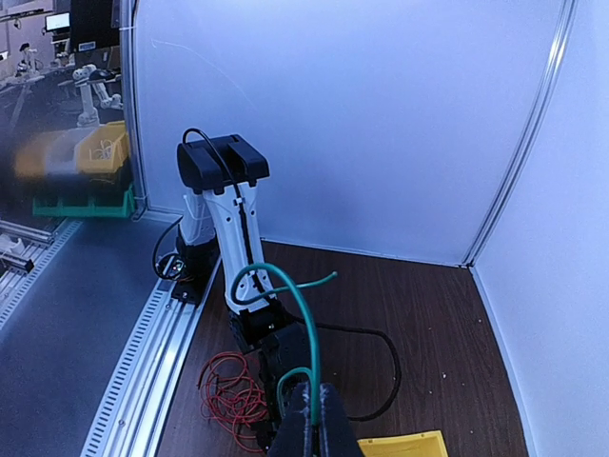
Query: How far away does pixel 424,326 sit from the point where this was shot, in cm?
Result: 69.8cm from the camera.
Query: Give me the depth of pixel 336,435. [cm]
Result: The depth is 6.4cm.
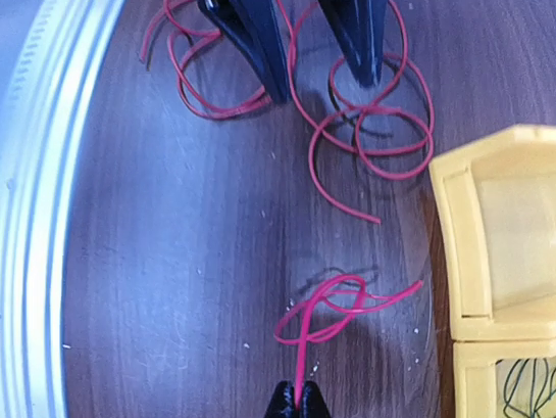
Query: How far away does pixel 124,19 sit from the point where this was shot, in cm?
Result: 28.8cm from the camera.
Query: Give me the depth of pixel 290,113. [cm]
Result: The depth is 25.5cm.
